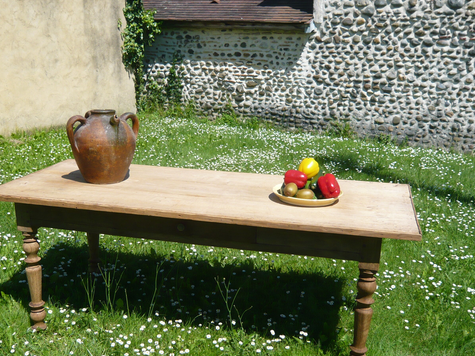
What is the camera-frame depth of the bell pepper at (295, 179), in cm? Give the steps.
Edges: (284, 174), (306, 182)
True span parallel to the image plane ≈ 10.8 cm
Apparent span = sqrt((306 - 284)^2 + (182 - 174)^2) = 23 px
Focal length ≈ 560 px
Depth = focal length * true span / apparent span = 560 * 10.8 / 23 = 263.0 cm
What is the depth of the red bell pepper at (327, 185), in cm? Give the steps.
Edges: (323, 175), (334, 197)
True span parallel to the image plane ≈ 11.4 cm
Apparent span = sqrt((334 - 323)^2 + (197 - 175)^2) = 25 px
Depth = focal length * true span / apparent span = 560 * 11.4 / 25 = 255.4 cm
